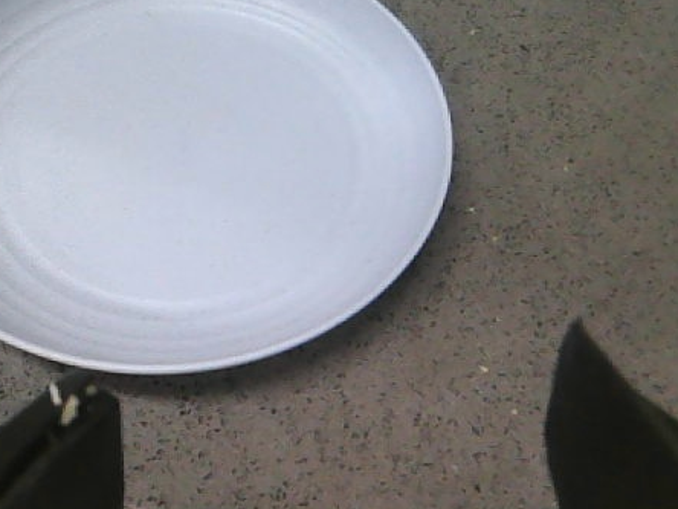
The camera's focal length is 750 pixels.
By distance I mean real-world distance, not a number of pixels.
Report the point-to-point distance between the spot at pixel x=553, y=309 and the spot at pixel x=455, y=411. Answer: 6 cm.
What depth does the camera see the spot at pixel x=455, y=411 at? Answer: 28 cm.
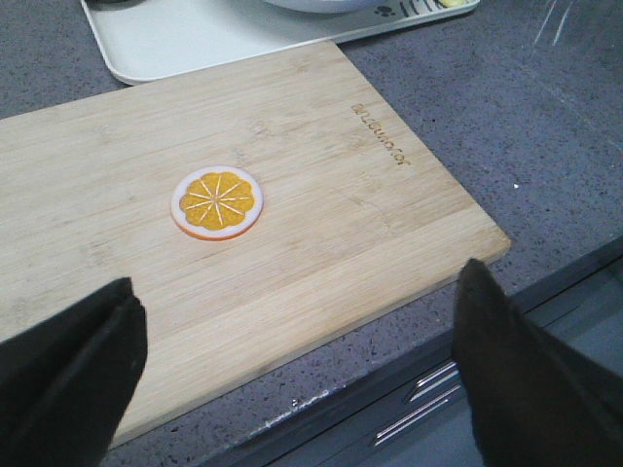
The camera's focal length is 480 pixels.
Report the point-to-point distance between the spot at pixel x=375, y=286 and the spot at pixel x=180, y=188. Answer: 14 cm.
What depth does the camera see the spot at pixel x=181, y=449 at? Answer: 23 cm.
